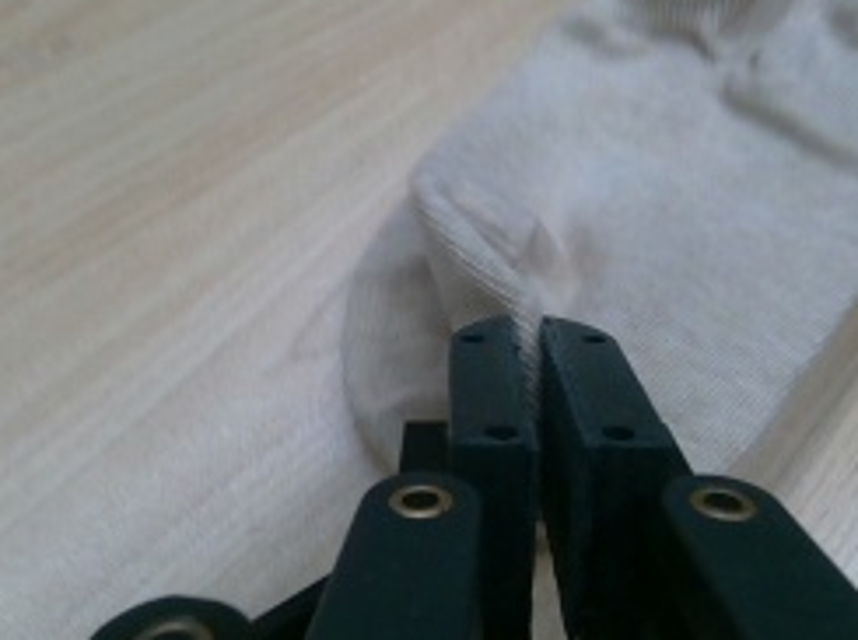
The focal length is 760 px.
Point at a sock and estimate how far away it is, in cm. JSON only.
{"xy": [670, 194], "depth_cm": 16.4}
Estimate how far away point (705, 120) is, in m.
0.173
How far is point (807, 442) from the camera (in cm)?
14.2
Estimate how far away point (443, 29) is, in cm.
19.4
